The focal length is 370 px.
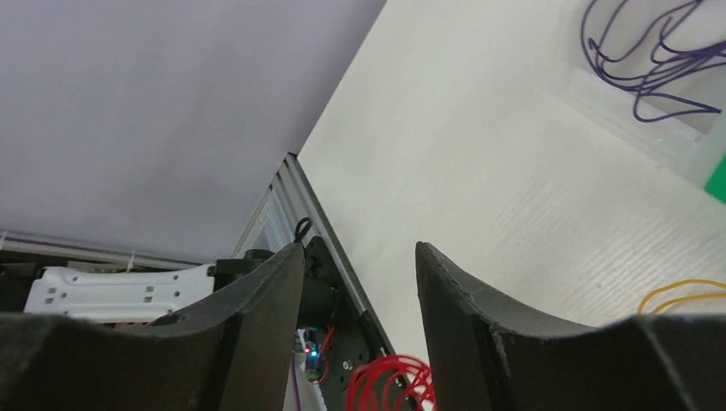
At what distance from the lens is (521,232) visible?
30.1 centimetres

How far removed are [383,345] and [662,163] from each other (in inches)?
11.31

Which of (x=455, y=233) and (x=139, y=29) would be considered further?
(x=139, y=29)

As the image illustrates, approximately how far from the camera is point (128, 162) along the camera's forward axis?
0.581 m

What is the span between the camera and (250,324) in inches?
3.13

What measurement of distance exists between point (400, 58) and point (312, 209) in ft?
0.803

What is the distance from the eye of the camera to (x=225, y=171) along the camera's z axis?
2.155 ft

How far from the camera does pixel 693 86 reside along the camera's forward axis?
229 mm

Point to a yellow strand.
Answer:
(689, 298)

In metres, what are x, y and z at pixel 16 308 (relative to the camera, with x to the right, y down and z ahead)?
(-0.350, 0.104, 0.373)

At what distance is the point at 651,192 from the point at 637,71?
0.278 ft

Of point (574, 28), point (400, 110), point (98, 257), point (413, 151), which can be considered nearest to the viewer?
point (574, 28)

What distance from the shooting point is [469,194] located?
35.0cm

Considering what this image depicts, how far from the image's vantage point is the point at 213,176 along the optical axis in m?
0.654

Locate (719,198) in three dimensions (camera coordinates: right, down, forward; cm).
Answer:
(18.6, -0.4, 19.1)

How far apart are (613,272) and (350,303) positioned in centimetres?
26.9

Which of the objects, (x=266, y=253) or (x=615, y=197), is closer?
(x=615, y=197)

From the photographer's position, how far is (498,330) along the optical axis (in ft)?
0.203
